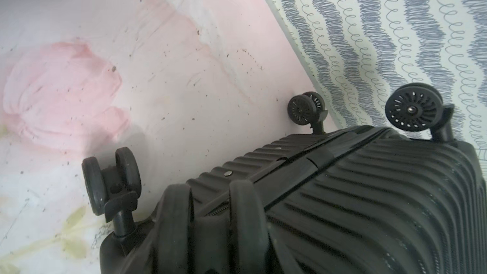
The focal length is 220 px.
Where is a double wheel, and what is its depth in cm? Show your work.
Position in the image: (244, 230)
Endpoints: (153, 247), (269, 248)
Size in pixels = √((269 − 153)² + (248 − 247)²) = 116 px
Physical size ≈ 3.5 cm
Distance from the camera = focal length × physical size ÷ size in pixels = 220 × 3.5 ÷ 116 = 6.6 cm
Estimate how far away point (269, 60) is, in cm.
38.7
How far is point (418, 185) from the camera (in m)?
0.166
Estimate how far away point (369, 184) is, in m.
0.172
